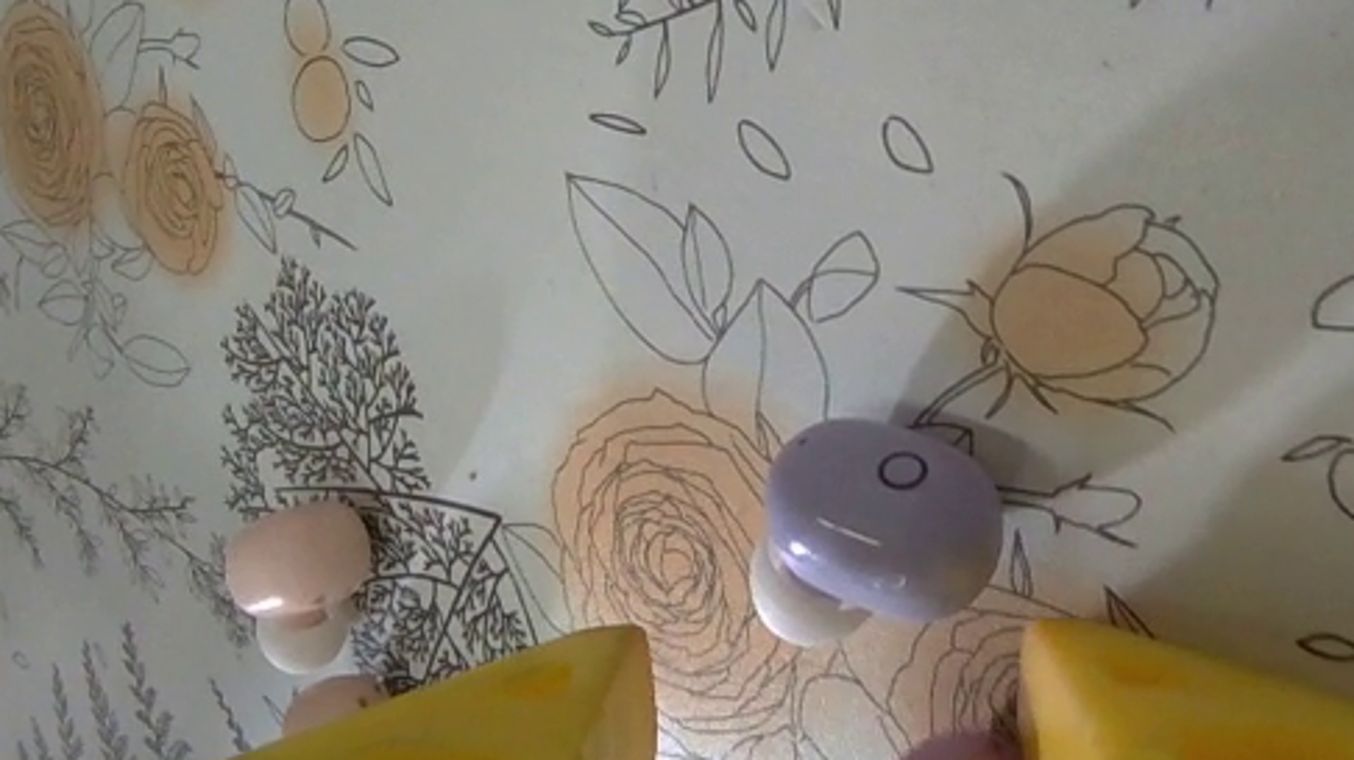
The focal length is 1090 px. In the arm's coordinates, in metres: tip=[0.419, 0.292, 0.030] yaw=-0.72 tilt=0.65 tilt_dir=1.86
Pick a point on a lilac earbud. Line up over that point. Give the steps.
Lilac earbud: pixel (881, 519)
Where the gripper would land: (912, 617)
Offset right in the image ≈ 0.004 m
Offset up in the image ≈ 0.014 m
Image right, in the arm's axes = (cos(yaw), sin(yaw)) = (cos(-0.72), sin(-0.72)) = (0.752, -0.659)
Image up, in the arm's axes = (-sin(yaw), cos(yaw)) = (0.659, 0.752)
Move = offset right * image right + offset up * image up = 0.004 * (0.752, -0.659) + 0.014 * (0.659, 0.752) = (0.012, 0.008) m
Target = tip + move = (0.419, 0.292) + (0.012, 0.008) = (0.431, 0.300) m
Distance to move = sqrt(0.012^2 + 0.008^2) = 0.014 m
Lined up before the move (within 0.02 m)? 0.014 < 0.02, so yes
